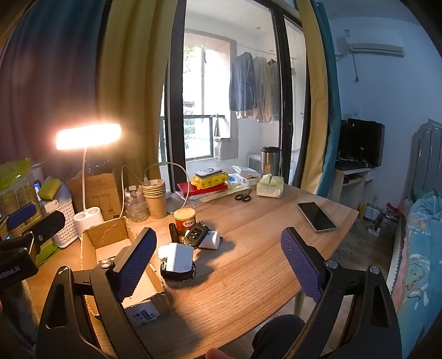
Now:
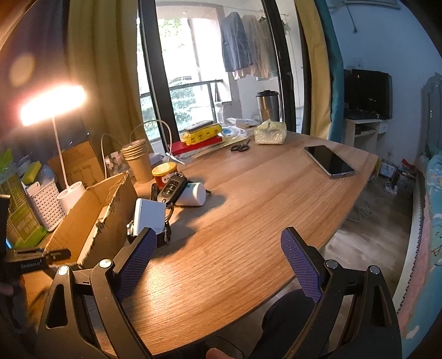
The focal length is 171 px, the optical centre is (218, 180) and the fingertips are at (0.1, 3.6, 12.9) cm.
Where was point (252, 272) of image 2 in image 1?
[259, 299]
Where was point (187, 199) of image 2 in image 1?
[207, 243]
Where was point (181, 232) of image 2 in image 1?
[202, 269]
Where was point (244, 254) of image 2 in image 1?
[253, 287]
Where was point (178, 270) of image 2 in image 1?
[205, 297]
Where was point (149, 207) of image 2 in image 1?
[181, 250]
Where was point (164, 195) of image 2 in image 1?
[190, 239]
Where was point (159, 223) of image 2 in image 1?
[187, 263]
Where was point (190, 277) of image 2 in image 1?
[215, 303]
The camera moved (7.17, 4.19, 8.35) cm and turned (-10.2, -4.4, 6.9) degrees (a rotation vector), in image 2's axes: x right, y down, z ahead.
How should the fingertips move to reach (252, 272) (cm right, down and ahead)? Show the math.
In image 1: (259, 299)
Lens distortion: too large to triangulate
Estimated depth ≈ 17.8 cm
Right of the camera ≈ 4.0 cm
Down from the camera ≈ 10.9 cm
From the fingertips = (right, down, depth) - fingertips = (4.0, 10.9, 17.8) - (0.1, 3.6, 12.9) = (3.9, 7.3, 4.9) cm
Would closing now pinch that exact spot? no
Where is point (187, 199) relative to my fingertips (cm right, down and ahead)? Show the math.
In image 1: (207, 243)
Lens distortion: small
With the camera's turn undone = (207, 243) rotated by (10.2, 4.4, -6.9) degrees = (226, 210)
Shift in x = 226 - 187 = 39 px
Pixels from centre = 226 - 218 = 8 px
Depth = (focal length * move right - pixels from centre * move ahead) / shift = (171 * 7.17 - 8 * 8.35) / 39 = (1226.07 - 66.8) / 39 = 1159.27 / 39 = 29.7 cm
Right of the camera = (x - centre x) * depth / focal length = (187 - 218) * 29.7 / 171 = -5.4 cm
Down from the camera = (y - centre y) * depth / focal length = (199 - 180) * 29.7 / 171 = 3.3 cm
From the fingertips = (right, down, depth) - fingertips = (-5.4, 3.3, 29.7) - (0.1, 3.6, 12.9) = (-5.5, -0.3, 16.8) cm
Would closing now pinch that exact spot? no
